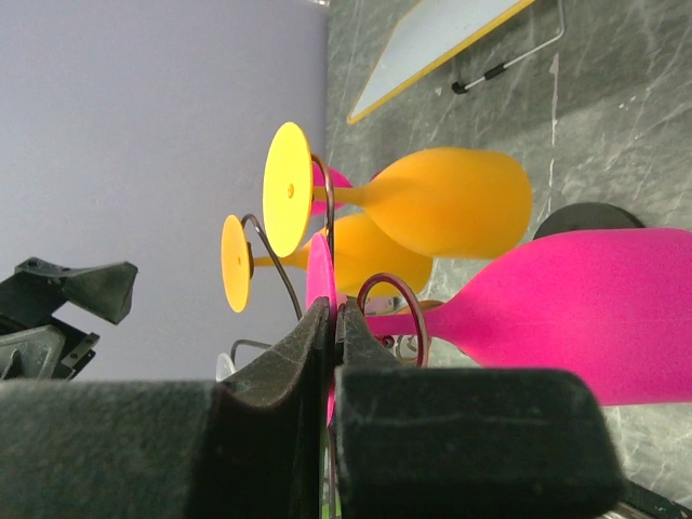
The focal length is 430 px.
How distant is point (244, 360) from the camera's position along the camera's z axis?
2.776ft

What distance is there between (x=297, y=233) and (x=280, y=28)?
30.25 inches

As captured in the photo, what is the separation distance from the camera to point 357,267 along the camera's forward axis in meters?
0.370

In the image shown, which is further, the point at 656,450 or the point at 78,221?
the point at 78,221

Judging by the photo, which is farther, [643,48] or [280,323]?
[280,323]

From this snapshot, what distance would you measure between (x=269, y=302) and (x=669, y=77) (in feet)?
2.370

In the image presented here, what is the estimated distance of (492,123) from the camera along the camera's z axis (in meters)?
0.531

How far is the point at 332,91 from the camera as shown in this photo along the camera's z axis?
84.9 cm

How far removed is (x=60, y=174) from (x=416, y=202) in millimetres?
634

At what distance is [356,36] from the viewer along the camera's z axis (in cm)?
77.7

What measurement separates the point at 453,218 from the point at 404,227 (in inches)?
1.37

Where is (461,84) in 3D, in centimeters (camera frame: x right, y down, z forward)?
(14.4, -23.1, 56.9)

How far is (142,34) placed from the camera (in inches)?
28.07

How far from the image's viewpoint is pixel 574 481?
33 millimetres

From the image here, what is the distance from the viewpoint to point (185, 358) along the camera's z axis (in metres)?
0.790

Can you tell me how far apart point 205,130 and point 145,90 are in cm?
11.5

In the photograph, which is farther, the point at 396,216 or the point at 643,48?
the point at 643,48

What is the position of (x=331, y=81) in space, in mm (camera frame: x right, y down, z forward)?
(-46, -351, 852)

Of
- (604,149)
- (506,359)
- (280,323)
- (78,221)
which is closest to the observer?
(506,359)

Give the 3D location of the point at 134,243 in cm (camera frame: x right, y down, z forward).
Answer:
(-37.9, -2.2, 72.9)

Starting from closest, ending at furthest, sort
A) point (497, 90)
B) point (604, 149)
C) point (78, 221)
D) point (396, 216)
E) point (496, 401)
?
point (496, 401), point (396, 216), point (604, 149), point (497, 90), point (78, 221)

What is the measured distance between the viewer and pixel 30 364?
0.290 m

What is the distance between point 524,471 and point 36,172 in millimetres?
807
